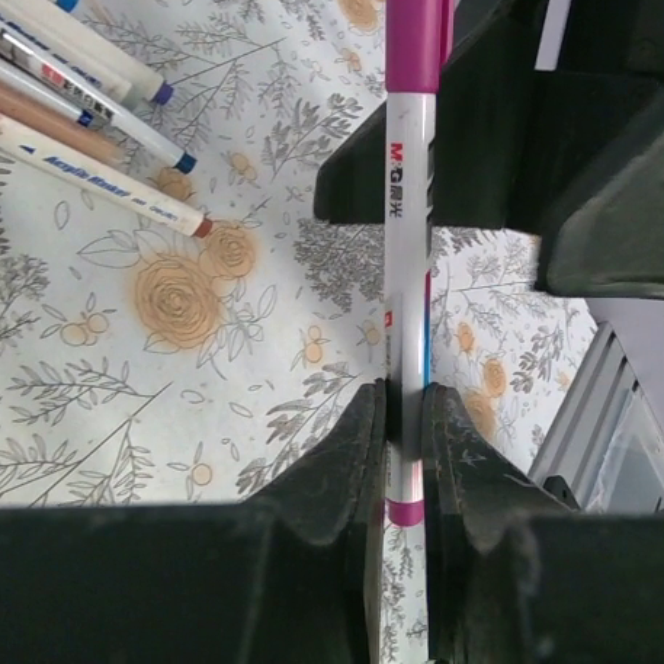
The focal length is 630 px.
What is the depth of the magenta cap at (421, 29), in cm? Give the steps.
Real size ≈ 1.3 cm
Edge pixels: (387, 29), (451, 29)
Size in the image = 451 - 387 = 64 px
Depth = focal length × real size / size in the image = 630 × 1.3 / 64 = 12.8 cm
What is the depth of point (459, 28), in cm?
16.7
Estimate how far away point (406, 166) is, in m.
0.13
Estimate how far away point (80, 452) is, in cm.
23.3
